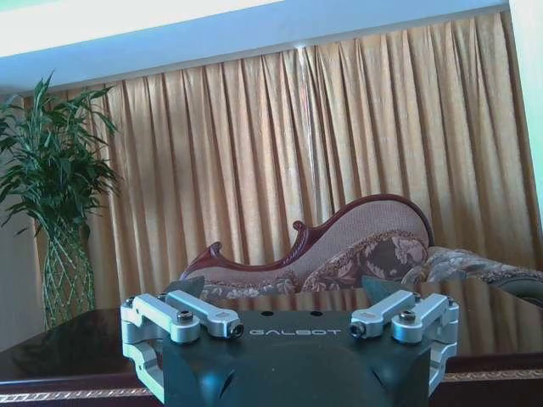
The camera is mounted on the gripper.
What's nearer the camera in this picture, the spot at (261, 94) or the glossy tabletop at (75, 348)?
=> the glossy tabletop at (75, 348)
Depth of the spot at (111, 286) from the viewer?
=> roughly 291 cm
Measure the straight-line distance from the spot at (261, 94) to the glossy tabletop at (75, 348).
=> roughly 240 cm
